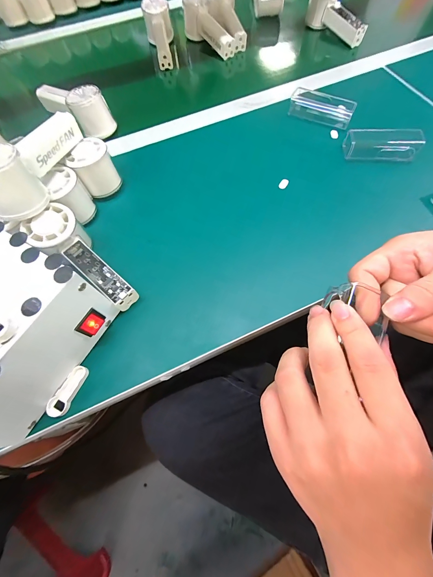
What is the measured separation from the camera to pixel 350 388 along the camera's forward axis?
131mm

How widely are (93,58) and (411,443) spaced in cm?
108.4

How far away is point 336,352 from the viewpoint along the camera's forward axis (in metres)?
0.145

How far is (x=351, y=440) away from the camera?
121 mm

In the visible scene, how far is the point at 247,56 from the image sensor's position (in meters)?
0.556

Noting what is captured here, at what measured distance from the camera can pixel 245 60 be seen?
1.829 ft

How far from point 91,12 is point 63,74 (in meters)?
0.173

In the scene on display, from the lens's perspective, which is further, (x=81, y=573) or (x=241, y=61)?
(x=81, y=573)

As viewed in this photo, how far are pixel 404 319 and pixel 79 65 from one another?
3.408 feet

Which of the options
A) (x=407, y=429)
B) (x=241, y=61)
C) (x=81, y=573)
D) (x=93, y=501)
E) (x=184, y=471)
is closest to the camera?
(x=407, y=429)

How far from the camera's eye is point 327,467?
0.124 m

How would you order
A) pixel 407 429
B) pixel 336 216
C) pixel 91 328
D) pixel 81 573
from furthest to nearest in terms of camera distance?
1. pixel 81 573
2. pixel 336 216
3. pixel 91 328
4. pixel 407 429

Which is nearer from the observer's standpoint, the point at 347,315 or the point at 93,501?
the point at 347,315

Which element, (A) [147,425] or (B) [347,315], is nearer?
(B) [347,315]

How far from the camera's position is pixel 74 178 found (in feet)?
1.052

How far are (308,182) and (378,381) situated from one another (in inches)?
15.75

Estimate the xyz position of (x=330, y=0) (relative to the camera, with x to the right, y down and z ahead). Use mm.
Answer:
(238, -604, 520)

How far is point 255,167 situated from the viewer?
17.12 inches

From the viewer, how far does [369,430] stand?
0.121 meters

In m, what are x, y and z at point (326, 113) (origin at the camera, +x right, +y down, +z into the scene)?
(0.183, -0.291, 0.416)

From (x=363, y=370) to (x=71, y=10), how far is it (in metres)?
1.018

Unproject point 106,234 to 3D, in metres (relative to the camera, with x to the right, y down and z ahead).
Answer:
(-0.154, -0.076, 0.361)

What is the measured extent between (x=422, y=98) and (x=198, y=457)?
0.685 meters
